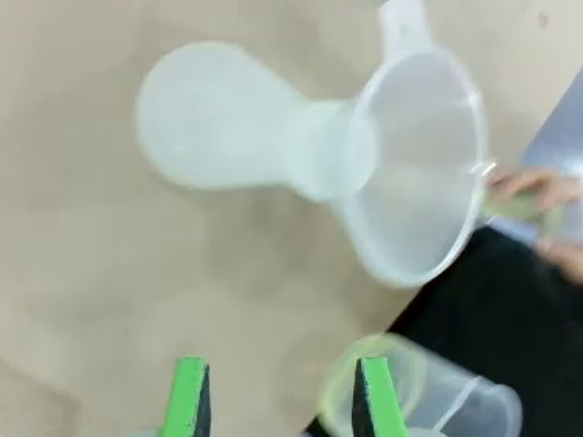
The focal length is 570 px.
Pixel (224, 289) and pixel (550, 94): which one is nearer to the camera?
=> pixel (224, 289)
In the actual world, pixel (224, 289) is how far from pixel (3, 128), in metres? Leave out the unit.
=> 0.211
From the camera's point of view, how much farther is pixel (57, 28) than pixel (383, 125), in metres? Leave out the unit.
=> 0.069
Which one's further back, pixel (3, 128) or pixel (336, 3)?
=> pixel (336, 3)
